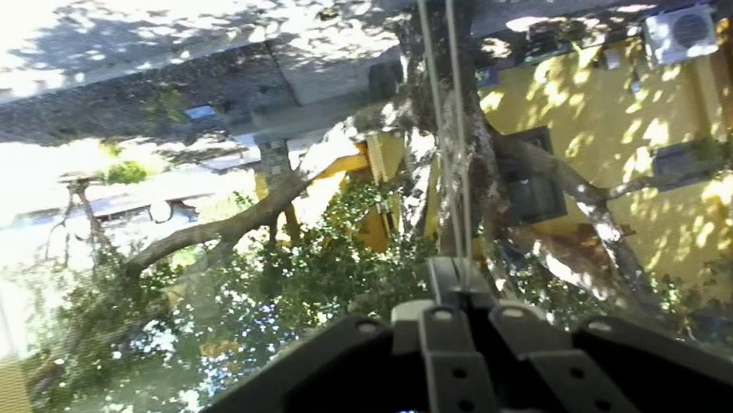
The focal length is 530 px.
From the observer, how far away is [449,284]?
0.146m

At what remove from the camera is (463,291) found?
5.57 inches

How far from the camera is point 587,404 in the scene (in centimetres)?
8.9

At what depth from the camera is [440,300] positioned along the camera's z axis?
5.42 inches

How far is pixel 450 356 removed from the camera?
10.3 centimetres

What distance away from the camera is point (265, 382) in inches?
3.97

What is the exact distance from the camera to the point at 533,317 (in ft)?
0.418

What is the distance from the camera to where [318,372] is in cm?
10.4

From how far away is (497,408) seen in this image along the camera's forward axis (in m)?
0.089
